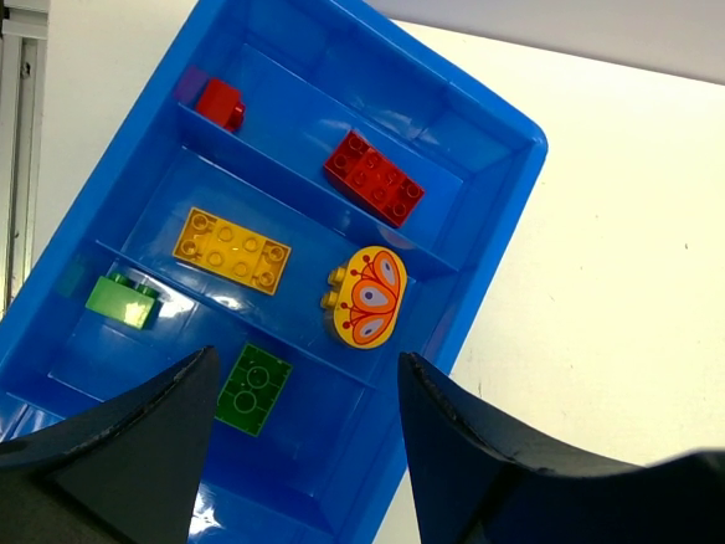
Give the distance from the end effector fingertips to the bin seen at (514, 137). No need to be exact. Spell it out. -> twenty-one centimetres
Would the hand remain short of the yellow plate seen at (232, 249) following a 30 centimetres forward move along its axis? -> no
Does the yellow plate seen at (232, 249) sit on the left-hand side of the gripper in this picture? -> yes
